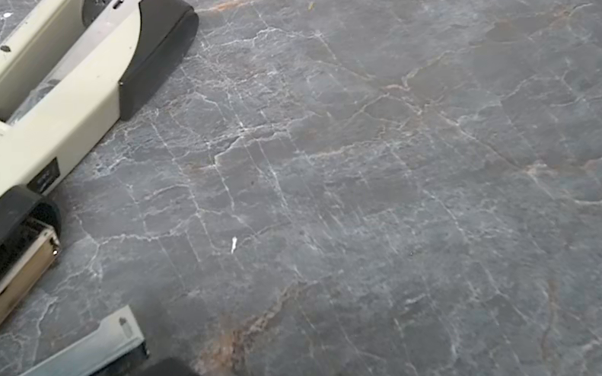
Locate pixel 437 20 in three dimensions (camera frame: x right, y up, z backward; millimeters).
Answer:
(77, 92, -299)

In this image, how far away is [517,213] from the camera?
0.232 metres

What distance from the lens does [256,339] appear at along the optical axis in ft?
0.605

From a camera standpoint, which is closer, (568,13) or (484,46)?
(484,46)

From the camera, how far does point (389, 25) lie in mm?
290

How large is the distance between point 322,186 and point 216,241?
5.2 cm

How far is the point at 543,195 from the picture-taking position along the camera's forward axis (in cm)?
24.0

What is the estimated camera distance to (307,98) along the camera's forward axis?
25.0 centimetres

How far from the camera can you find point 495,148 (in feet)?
0.822

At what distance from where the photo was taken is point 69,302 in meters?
0.178

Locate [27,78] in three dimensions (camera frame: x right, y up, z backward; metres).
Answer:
(-0.114, 0.043, -0.196)

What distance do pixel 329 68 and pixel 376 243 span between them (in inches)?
3.69

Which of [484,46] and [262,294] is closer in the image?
[262,294]

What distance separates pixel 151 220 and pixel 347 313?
0.081 meters

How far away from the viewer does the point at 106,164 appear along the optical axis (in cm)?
21.0

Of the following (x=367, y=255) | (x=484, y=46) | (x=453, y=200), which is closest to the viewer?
(x=367, y=255)

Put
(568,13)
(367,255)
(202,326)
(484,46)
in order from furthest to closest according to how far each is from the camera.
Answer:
(568,13)
(484,46)
(367,255)
(202,326)

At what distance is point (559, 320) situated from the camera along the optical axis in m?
0.209

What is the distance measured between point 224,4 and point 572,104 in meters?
0.189

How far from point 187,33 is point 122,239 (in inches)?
3.96

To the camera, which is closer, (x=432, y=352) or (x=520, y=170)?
(x=432, y=352)

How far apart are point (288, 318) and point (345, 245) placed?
0.120ft

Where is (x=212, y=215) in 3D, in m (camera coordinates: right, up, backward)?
(-0.037, -0.009, -0.206)
